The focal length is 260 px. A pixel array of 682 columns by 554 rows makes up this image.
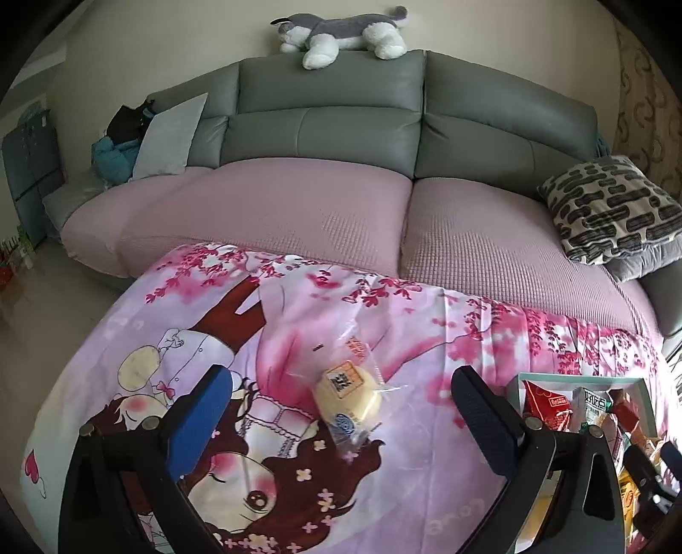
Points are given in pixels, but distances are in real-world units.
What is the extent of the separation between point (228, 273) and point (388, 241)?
0.967ft

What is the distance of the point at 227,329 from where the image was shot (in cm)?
27.9

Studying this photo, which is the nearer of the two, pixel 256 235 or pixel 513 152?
pixel 256 235

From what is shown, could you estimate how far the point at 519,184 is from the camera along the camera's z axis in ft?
2.177

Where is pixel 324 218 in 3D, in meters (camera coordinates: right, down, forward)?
(-0.031, -0.149, 0.505)

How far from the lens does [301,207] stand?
1.762 feet

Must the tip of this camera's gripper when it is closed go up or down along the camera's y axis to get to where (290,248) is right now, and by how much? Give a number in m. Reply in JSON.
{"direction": "up", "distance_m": 0.111}

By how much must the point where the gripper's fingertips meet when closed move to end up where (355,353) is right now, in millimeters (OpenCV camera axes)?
(14, 18, 95)

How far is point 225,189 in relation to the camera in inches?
24.95

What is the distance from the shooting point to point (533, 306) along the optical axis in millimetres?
330

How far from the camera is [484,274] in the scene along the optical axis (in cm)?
38.2

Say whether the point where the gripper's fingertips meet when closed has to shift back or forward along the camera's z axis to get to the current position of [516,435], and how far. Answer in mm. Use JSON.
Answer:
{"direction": "back", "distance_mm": 72}

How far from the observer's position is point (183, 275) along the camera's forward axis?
1.154 feet

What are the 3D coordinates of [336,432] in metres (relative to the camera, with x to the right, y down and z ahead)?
(-0.003, 0.114, 0.193)

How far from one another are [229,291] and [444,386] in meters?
0.287

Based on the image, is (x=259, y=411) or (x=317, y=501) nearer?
(x=317, y=501)

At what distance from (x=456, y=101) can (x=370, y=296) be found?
85.4 centimetres

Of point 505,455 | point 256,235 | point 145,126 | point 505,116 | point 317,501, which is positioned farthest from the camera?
point 145,126

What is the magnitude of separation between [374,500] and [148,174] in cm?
133.8

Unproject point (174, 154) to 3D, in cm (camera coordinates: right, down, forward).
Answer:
(-71.7, -60.2, 85.4)

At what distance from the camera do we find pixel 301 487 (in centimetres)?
17.3

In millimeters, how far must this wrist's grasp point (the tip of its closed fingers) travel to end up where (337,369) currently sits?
91

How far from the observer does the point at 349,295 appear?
1.085 ft

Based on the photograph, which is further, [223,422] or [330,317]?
[330,317]

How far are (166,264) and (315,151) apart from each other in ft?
2.129

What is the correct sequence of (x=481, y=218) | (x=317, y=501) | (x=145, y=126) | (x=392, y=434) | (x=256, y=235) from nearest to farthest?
(x=317, y=501) → (x=392, y=434) → (x=256, y=235) → (x=481, y=218) → (x=145, y=126)

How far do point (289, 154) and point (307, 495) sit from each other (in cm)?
94.4
